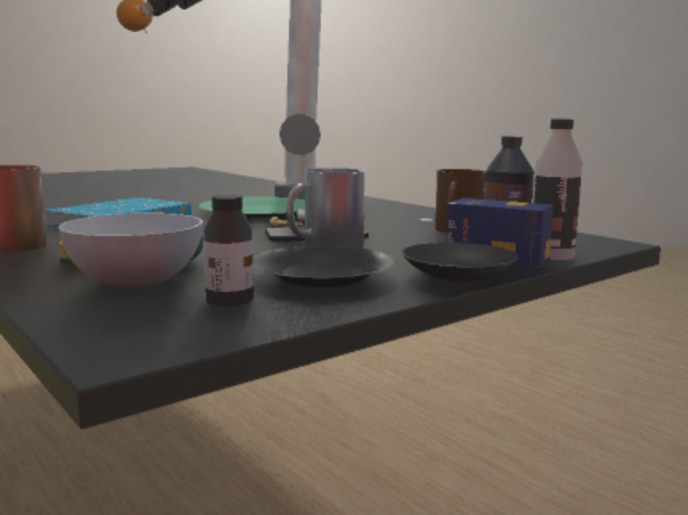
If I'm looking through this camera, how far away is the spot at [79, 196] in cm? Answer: 142.8 centimetres
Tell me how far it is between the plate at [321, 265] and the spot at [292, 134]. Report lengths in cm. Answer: 62.3 centimetres
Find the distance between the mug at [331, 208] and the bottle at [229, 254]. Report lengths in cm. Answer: 26.1 centimetres
